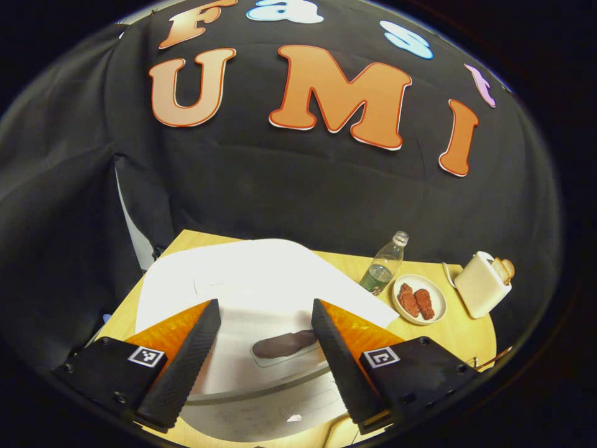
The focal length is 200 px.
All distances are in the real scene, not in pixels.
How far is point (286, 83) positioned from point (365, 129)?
0.24 metres

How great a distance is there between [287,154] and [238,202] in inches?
9.26

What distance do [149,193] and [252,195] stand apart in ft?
1.68

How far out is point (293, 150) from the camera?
49.5 centimetres

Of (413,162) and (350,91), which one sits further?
(413,162)

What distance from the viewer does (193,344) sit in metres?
0.08

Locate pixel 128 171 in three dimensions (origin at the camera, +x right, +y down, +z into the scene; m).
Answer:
(-0.689, -0.260, 0.571)

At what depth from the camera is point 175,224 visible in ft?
2.59

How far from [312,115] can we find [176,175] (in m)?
0.51

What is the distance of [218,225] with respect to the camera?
0.67 m

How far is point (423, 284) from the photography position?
0.51 m

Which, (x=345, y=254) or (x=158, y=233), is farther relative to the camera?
(x=158, y=233)

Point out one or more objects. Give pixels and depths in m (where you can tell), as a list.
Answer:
- dark button [283, 343]
- white toaster [482, 284]
- wooden table [462, 336]
- clear bottle [384, 264]
- plate [419, 300]: 0.444 m
- white rice cooker [251, 292]

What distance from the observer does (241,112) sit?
43.8cm

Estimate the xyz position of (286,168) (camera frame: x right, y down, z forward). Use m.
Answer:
(-0.030, -0.173, 0.525)

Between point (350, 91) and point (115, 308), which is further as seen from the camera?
point (115, 308)

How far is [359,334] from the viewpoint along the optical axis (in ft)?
0.32

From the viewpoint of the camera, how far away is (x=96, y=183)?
0.43 m
